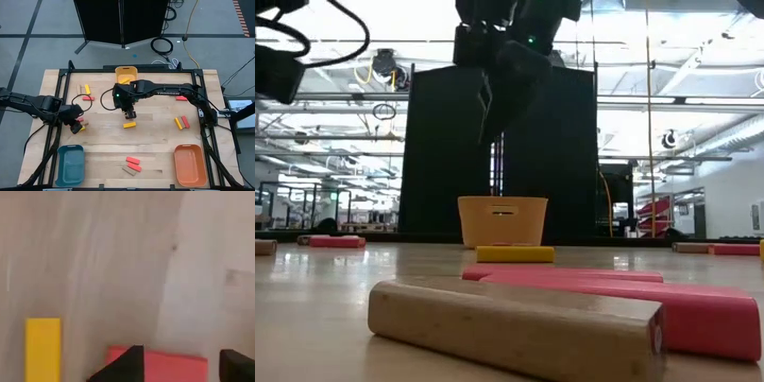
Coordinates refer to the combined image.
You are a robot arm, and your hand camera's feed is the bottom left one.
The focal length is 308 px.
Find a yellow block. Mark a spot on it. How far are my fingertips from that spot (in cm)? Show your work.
Where the fingertips would meet: pixel (181, 357), depth ~ 10.9 cm
Yellow block: pixel (43, 367), depth ~ 21.7 cm
Ahead = object depth - fingertip depth = 21.7 - 10.9 = 10.8 cm
Right of the fingertips ~ -8.8 cm
Down from the fingertips ~ 2.6 cm
Straight-line distance = sqrt(ahead**2 + right**2 + down**2) = sqrt(10.8**2 + (-8.8)**2 + 2.6**2) = 14.2 cm
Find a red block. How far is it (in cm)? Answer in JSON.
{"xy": [167, 368], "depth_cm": 23.0}
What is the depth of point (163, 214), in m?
0.244
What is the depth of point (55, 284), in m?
0.232
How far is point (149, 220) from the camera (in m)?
0.242
